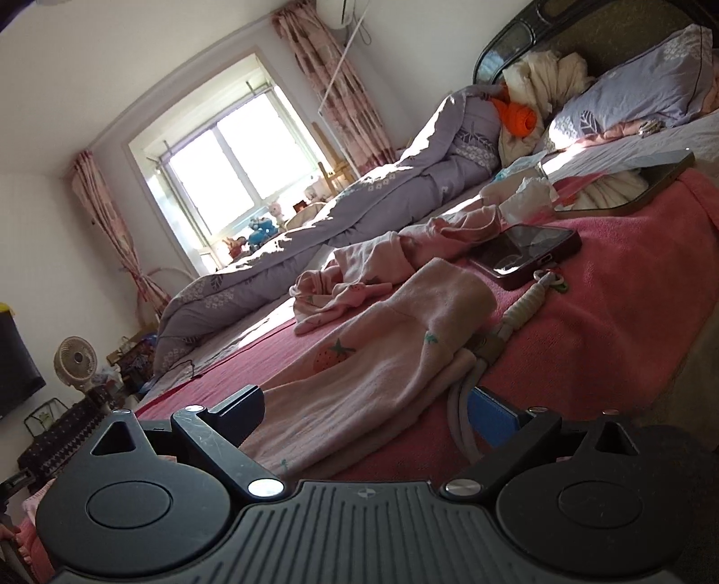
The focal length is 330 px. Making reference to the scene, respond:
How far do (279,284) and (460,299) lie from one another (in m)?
1.04

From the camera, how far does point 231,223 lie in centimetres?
321.1

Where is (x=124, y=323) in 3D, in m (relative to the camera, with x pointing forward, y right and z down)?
(2.348, -2.093, 0.139)

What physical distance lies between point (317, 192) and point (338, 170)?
28.0 cm

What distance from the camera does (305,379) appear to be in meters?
0.24

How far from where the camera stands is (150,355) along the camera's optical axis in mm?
2004

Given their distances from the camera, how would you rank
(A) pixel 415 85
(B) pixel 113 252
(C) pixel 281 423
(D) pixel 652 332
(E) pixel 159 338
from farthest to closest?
(B) pixel 113 252
(A) pixel 415 85
(E) pixel 159 338
(C) pixel 281 423
(D) pixel 652 332

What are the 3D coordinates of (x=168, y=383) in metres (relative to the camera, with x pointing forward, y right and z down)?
(0.884, -0.608, 0.232)

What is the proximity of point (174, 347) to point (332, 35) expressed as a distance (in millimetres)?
2704

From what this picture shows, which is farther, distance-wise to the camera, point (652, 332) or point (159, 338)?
point (159, 338)

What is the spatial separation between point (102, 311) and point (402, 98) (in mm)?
2982

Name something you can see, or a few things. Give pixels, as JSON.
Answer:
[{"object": "phone", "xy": [526, 252]}, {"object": "cord charm", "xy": [530, 301]}, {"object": "tablet", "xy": [629, 189]}]

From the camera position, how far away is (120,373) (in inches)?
67.79

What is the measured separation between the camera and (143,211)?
238.7 cm

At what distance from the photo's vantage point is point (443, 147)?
3.539ft

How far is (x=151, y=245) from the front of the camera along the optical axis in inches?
96.81

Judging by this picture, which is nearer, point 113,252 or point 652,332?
point 652,332

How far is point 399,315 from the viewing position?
229 millimetres
